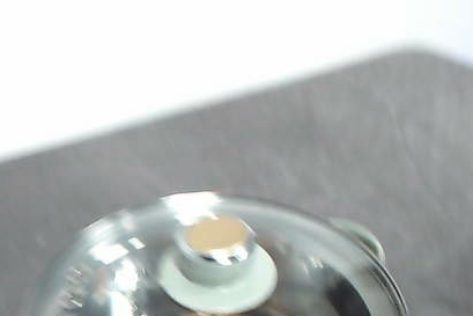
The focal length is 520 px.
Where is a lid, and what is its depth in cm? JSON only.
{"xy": [309, 298], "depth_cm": 41.5}
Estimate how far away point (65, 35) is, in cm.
73.2
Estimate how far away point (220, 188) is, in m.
0.695
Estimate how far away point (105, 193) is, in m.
0.693
